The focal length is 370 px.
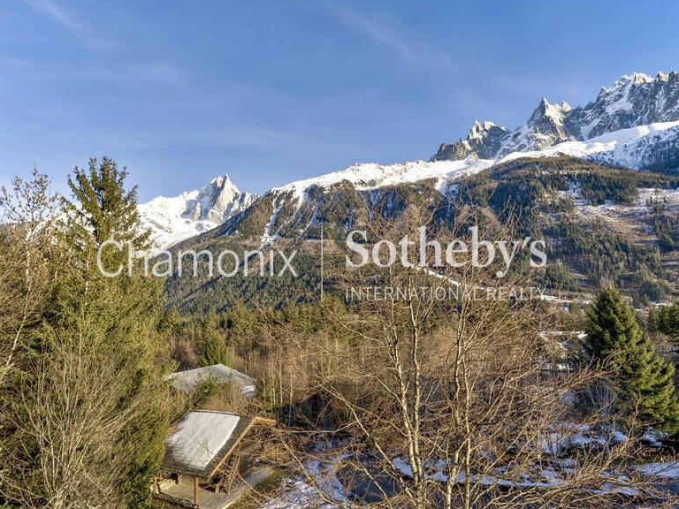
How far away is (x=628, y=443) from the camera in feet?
16.2

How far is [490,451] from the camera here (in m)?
6.03

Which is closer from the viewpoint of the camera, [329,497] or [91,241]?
[329,497]

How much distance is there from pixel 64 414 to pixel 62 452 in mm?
818

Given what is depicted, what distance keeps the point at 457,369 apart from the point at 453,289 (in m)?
1.16

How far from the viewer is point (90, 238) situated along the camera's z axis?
1181 centimetres

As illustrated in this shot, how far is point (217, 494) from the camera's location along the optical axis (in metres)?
18.2

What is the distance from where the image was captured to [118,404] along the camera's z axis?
11.3m

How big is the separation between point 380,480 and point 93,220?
18.7 m

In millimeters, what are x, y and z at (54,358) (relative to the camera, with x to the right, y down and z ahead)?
(-7805, 2852, 9691)

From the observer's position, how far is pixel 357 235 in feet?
18.9

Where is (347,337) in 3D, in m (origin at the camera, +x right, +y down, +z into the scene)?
(0.14, 1.44, 6.38)

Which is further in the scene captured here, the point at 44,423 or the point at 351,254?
the point at 44,423

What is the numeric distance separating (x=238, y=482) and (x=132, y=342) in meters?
11.9

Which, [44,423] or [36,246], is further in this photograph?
[36,246]

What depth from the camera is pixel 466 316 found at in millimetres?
5440

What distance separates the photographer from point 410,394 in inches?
249

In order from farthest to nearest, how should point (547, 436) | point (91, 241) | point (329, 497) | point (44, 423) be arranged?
point (91, 241), point (44, 423), point (547, 436), point (329, 497)

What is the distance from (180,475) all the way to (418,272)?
67.0ft

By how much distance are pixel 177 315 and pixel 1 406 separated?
830 cm

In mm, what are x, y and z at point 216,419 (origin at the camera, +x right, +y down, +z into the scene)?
(-6790, 9081, 19813)

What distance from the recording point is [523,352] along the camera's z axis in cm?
523

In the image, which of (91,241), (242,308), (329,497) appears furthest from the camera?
(242,308)
